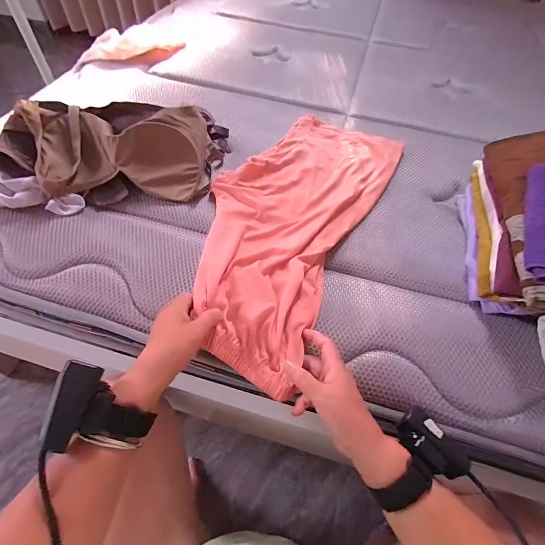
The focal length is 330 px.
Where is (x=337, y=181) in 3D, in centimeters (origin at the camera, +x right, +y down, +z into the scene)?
(11.6, -16.3, 58.4)

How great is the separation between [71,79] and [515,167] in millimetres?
911

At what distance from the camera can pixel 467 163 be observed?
0.630 metres

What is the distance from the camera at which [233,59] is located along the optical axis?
846 millimetres

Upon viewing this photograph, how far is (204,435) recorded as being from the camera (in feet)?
2.611

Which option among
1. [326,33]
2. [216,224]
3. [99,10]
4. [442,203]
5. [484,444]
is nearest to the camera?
[484,444]

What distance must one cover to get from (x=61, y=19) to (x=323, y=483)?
243.9 centimetres

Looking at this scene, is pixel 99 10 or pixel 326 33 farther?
pixel 99 10

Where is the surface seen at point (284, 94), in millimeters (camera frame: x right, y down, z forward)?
(28, -416, 766)

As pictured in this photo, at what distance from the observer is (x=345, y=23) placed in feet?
3.360

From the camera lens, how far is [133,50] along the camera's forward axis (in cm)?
80.5

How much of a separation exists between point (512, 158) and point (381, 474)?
44.5 cm

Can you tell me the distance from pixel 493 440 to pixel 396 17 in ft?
3.743

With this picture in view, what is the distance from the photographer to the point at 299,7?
1074 mm

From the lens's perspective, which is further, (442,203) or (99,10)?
(99,10)

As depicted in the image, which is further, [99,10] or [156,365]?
[99,10]

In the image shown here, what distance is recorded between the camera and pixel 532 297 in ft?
1.242

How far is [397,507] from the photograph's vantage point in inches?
11.95

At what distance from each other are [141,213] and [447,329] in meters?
0.497

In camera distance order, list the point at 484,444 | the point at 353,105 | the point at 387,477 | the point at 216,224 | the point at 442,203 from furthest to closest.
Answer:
the point at 353,105
the point at 442,203
the point at 216,224
the point at 484,444
the point at 387,477

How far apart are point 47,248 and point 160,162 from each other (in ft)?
0.722

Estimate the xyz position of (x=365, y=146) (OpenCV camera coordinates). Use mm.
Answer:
(185, -250, 649)

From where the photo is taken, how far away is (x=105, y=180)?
1.744ft
